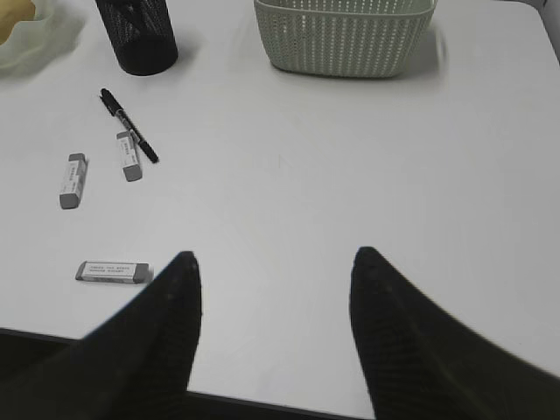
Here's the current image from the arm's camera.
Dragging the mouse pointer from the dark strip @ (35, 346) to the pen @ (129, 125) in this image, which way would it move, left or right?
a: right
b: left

a

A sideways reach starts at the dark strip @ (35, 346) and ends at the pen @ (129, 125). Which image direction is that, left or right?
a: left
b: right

b

